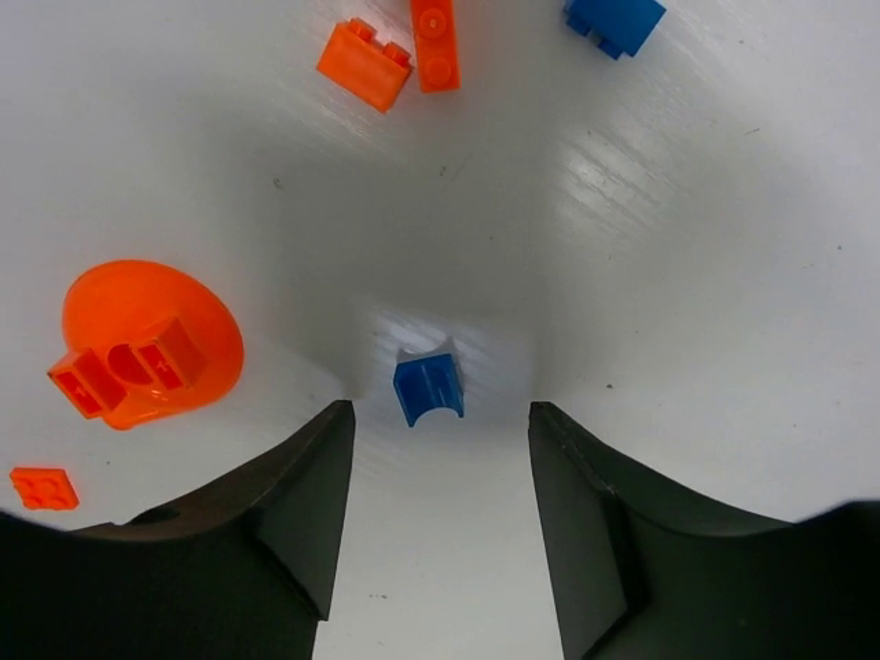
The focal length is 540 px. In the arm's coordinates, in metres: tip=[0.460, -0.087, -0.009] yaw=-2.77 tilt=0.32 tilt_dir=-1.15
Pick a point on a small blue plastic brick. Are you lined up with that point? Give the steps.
Small blue plastic brick: at (426, 381)
Where the gripper would land: (440, 411)
Gap right in the picture ~ -0.004 m
Gap up in the picture ~ 0.009 m
Picture right, in the arm's axes = (cos(yaw), sin(yaw)) = (cos(-2.77), sin(-2.77)) = (-0.932, -0.363)
Picture up, in the arm's axes = (-sin(yaw), cos(yaw)) = (0.363, -0.932)
Move = gap right * picture right + gap up * picture up = -0.004 * (-0.932, -0.363) + 0.009 * (0.363, -0.932) = (0.007, -0.007) m
Target = tip + move = (0.460, -0.087) + (0.007, -0.007) = (0.467, -0.094) m
Distance to move = sqrt(0.007**2 + (-0.007)**2) = 0.010 m
Lined up (within 0.02 m)? 0.010 < 0.02, so yes
